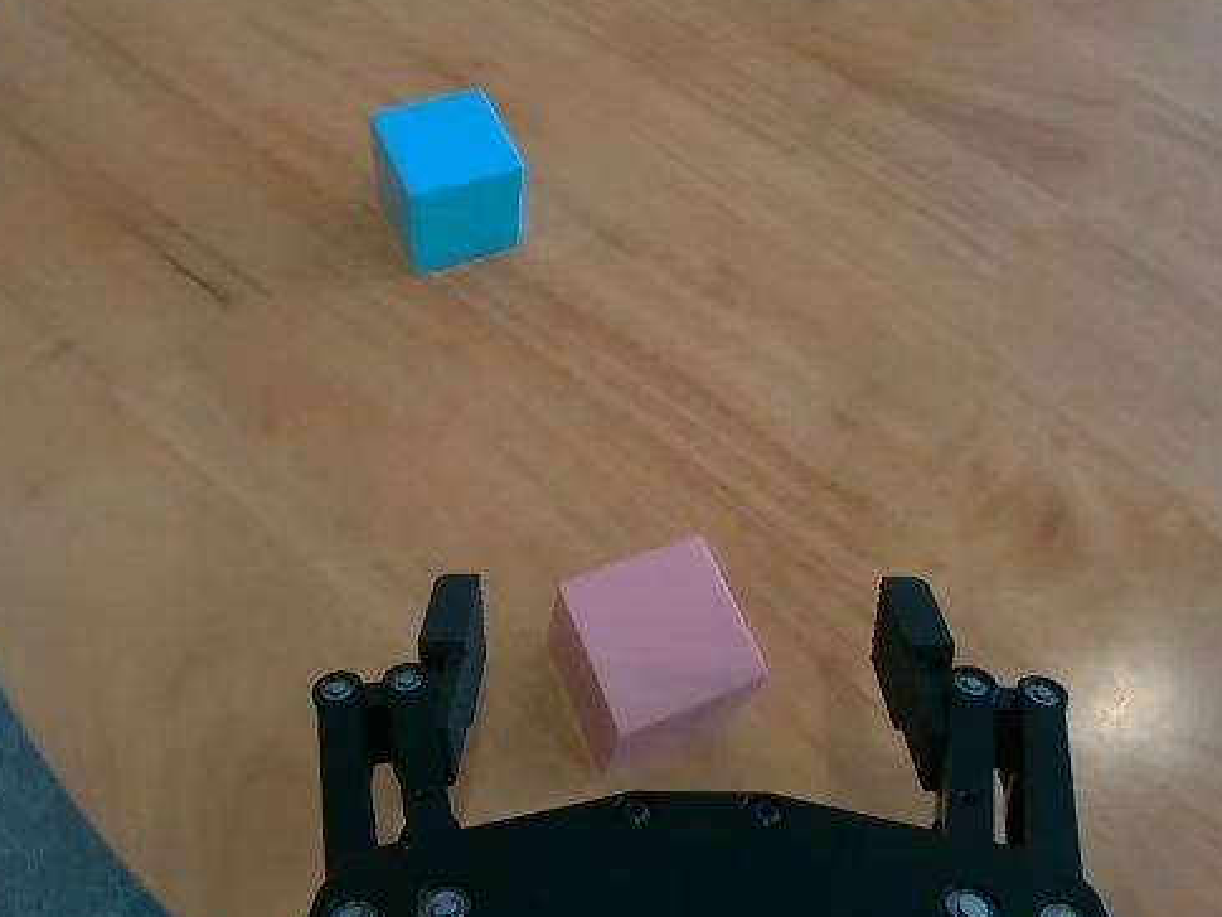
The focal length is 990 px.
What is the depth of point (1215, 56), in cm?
35.7
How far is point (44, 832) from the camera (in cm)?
85.4
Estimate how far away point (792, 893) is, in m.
0.098
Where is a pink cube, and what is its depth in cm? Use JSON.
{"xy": [658, 646], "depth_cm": 17.5}
